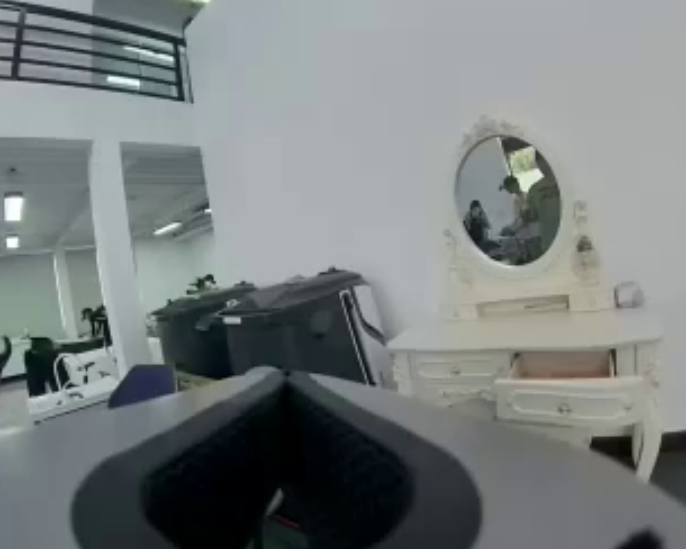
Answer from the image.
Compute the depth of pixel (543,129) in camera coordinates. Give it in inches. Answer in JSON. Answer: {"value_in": 49.2}
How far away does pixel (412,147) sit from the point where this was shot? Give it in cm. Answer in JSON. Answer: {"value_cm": 161.0}
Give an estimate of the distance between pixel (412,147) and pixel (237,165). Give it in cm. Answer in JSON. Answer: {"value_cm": 147.2}
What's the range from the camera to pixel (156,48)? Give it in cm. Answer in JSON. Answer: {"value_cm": 255.7}
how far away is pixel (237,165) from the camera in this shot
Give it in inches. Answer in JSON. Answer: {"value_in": 97.0}
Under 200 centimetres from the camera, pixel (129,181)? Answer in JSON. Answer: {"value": false}
